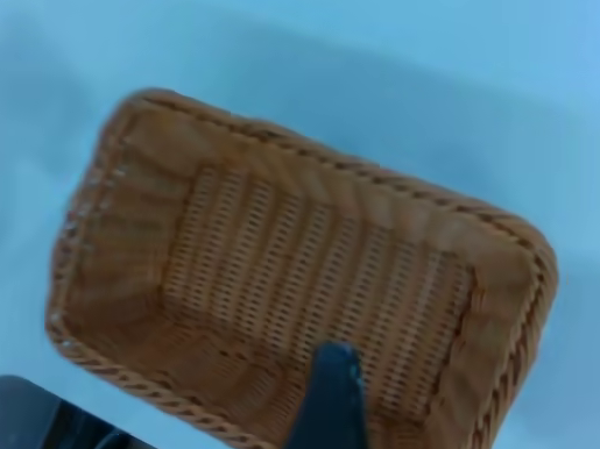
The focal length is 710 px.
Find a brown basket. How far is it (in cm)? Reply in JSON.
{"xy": [227, 244], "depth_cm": 59.1}
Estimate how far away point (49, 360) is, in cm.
66.4
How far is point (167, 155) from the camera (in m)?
0.561
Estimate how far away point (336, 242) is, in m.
0.565
